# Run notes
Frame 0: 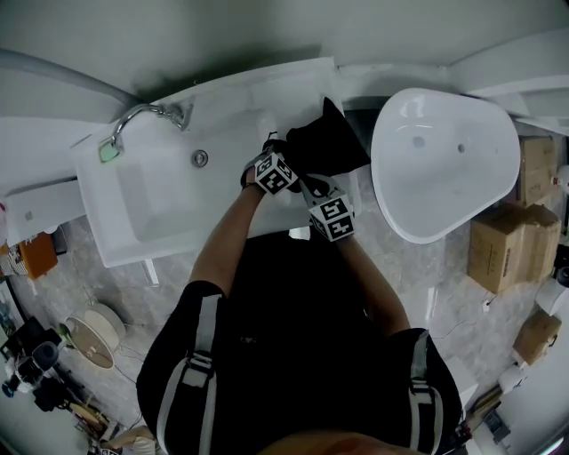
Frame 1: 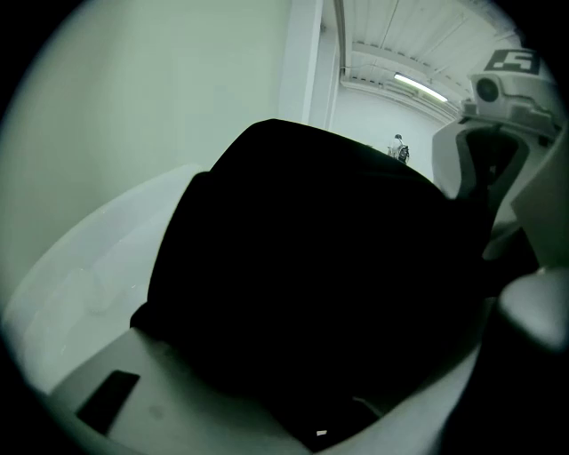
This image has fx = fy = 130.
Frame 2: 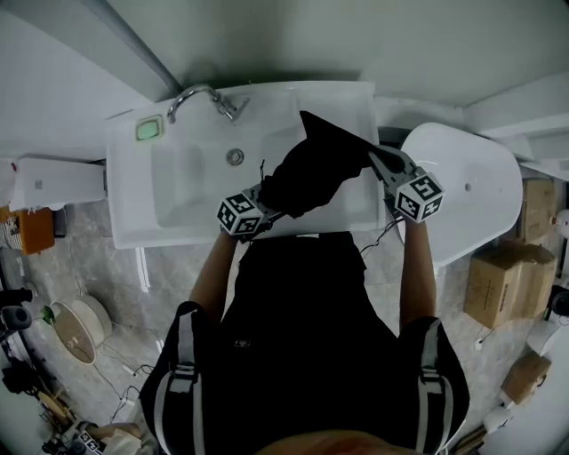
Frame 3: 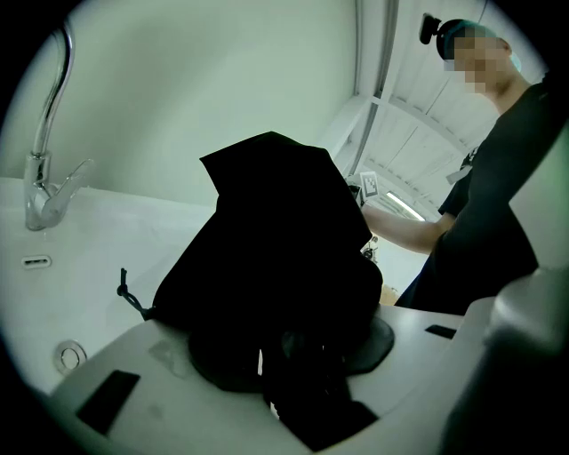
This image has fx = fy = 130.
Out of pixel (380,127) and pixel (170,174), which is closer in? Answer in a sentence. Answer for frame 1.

Of pixel (380,127) and pixel (170,174), the one in front from the camera's view is pixel (170,174).

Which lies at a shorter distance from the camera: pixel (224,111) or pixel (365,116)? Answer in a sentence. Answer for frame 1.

For pixel (224,111) versus pixel (365,116), closer to the camera is pixel (224,111).

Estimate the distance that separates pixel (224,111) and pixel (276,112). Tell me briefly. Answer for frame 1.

Straight-line distance, pixel (224,111) to pixel (276,112): 50.4 cm.

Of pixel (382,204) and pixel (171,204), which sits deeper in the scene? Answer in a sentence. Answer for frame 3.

Comparing pixel (382,204) with pixel (171,204), the object at greater depth is pixel (382,204).

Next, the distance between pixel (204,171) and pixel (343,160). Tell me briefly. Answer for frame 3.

As the crow flies, pixel (204,171) to pixel (343,160) is 216.4 cm.

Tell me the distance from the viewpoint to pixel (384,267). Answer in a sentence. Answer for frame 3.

Relative to the camera, pixel (384,267) sits at a depth of 324.1 cm.

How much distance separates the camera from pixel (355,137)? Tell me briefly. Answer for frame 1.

The image puts pixel (355,137) at a depth of 265.8 cm.

